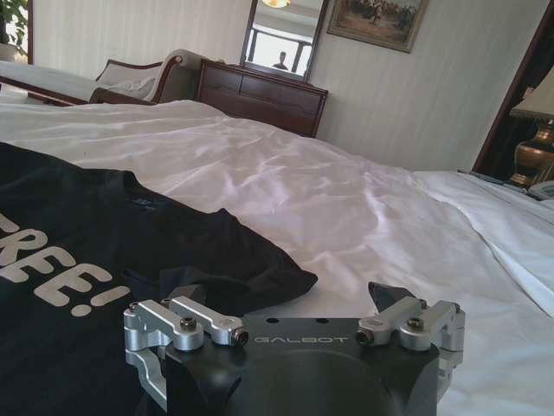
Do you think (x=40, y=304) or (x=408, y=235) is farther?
(x=408, y=235)

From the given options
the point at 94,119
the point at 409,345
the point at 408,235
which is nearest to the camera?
the point at 409,345

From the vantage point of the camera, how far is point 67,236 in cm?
34.1

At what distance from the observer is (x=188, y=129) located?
1.009 metres

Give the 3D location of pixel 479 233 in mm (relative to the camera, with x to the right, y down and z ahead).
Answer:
(437, 47, 711)

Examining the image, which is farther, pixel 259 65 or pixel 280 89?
pixel 259 65

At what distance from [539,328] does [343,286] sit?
0.234 m

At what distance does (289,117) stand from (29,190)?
2.712 meters

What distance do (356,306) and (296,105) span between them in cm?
273.7

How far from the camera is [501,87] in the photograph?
3.003m

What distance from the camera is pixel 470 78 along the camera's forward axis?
302.7 cm

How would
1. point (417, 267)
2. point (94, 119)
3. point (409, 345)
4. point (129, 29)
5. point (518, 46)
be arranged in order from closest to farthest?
point (409, 345) < point (417, 267) < point (94, 119) < point (518, 46) < point (129, 29)

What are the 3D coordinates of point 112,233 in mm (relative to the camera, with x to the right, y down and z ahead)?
(-173, 24, 365)

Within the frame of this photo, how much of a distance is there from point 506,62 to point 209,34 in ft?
8.926

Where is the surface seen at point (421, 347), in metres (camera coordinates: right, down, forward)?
(0.054, 0.049, 0.121)

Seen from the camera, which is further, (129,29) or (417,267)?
(129,29)

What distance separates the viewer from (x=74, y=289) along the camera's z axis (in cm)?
28.1

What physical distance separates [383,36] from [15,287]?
11.282 ft

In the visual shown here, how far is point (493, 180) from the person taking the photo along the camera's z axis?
79.27 inches

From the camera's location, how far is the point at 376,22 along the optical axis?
3.014 meters

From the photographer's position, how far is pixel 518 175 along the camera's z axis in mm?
2058

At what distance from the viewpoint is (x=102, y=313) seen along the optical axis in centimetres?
26.6

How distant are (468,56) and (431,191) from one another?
2607 millimetres
